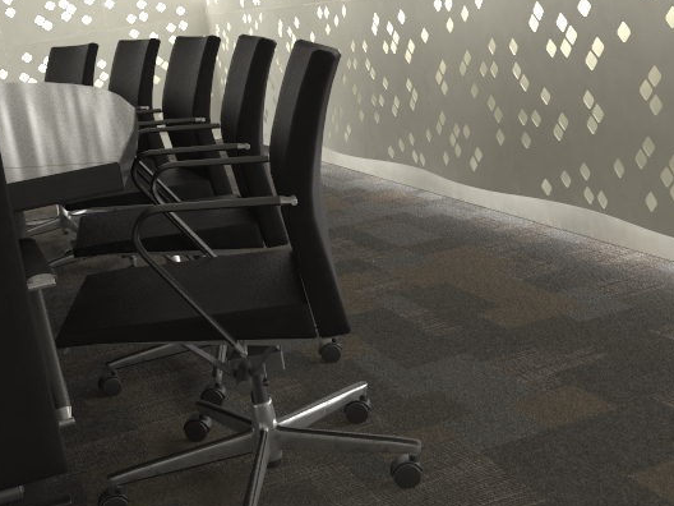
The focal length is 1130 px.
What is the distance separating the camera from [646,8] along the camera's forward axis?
9.13 ft

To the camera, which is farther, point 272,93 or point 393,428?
point 272,93

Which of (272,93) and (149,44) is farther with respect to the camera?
(272,93)

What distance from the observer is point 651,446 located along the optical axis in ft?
6.41

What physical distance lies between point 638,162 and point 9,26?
14.2 feet

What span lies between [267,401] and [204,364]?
76 centimetres

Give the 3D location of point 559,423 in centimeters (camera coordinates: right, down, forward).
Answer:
(41, 32, 210)

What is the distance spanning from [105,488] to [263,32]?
397cm

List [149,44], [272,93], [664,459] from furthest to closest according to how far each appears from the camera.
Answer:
[272,93], [149,44], [664,459]

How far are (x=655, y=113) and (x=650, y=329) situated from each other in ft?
2.25

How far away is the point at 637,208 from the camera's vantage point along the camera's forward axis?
2.98 m

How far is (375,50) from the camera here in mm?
4389

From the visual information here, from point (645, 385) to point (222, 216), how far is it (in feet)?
3.19

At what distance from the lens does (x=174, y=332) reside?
1.76 meters

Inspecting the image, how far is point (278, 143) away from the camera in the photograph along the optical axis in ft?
6.74

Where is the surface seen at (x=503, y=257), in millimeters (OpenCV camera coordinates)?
(483, 13, 3295)

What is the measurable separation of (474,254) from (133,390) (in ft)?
3.90

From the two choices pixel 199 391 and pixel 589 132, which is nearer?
pixel 199 391

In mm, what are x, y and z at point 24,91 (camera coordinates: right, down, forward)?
(-994, -514, 3585)

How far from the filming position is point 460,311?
9.36 feet

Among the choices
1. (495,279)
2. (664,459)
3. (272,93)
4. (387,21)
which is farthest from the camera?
(272,93)

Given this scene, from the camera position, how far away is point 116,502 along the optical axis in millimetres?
1965

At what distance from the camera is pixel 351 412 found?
7.33ft
